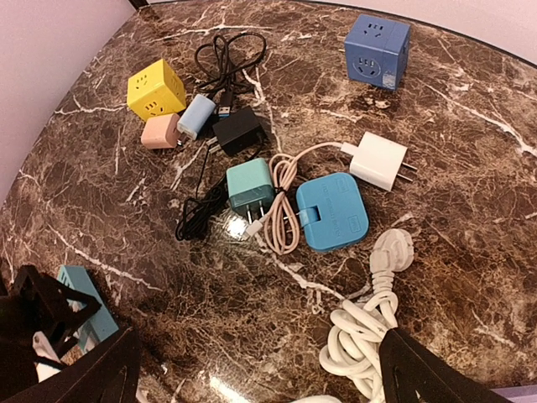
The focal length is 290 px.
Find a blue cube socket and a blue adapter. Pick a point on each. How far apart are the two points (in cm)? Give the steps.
Blue cube socket: at (377, 42), depth ≈ 24.1 cm
Blue adapter: at (334, 222), depth ≈ 24.0 cm
Offset in the image plane ≈ 18.4 cm
Depth offset = 24.1 - 24.0 = 0.1 cm
Distance = √(offset in the image plane² + depth offset²) = √(18.4² + 0.1²) = 18.4 cm
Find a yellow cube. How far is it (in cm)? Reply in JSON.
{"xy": [155, 90], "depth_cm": 32.1}
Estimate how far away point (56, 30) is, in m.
0.481
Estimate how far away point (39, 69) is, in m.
0.489
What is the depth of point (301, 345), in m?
0.228
